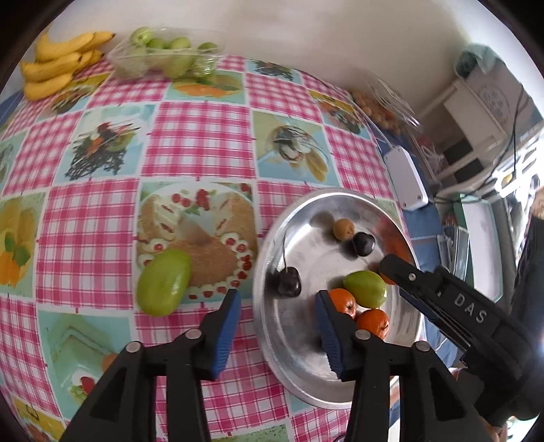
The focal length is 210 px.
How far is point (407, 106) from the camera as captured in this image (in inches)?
13.69

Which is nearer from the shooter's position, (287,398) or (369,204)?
(287,398)

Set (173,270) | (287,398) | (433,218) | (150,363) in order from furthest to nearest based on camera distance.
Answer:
1. (433,218)
2. (287,398)
3. (173,270)
4. (150,363)

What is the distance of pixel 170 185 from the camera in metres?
0.179

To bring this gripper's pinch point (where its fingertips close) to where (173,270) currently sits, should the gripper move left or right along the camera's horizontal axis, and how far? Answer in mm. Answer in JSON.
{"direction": "left", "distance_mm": 72}

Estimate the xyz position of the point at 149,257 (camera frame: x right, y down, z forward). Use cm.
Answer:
(-10.8, 1.5, 15.6)

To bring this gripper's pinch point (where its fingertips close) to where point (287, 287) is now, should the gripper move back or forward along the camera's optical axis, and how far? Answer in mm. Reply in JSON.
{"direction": "forward", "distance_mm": 42}

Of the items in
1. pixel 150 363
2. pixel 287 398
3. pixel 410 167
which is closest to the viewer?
pixel 150 363

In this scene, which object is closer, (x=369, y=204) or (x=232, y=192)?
(x=232, y=192)

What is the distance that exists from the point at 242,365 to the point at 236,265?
91 millimetres

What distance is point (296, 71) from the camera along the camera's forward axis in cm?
33.7

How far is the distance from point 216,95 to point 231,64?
128 mm

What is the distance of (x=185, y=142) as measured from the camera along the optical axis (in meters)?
0.198

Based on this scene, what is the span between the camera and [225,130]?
0.222 metres

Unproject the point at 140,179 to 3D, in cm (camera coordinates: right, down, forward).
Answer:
(-13.3, -5.9, 16.8)

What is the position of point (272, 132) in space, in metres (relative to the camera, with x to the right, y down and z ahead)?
(-0.004, -0.141, 0.250)

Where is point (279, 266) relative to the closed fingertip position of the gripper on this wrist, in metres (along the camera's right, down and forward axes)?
(0.004, -0.010, 0.061)

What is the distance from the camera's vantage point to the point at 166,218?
0.171 meters

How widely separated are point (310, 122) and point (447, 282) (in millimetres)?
291

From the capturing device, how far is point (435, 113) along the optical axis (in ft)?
1.388

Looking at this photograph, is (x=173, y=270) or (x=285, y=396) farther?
(x=285, y=396)

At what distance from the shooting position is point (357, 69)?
1.132 feet

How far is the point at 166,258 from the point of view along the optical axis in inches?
5.45

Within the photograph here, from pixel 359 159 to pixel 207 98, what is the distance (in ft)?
0.821

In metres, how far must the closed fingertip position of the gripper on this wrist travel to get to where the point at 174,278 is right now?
0.071

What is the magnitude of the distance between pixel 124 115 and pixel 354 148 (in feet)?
1.149

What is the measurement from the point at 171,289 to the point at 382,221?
246mm
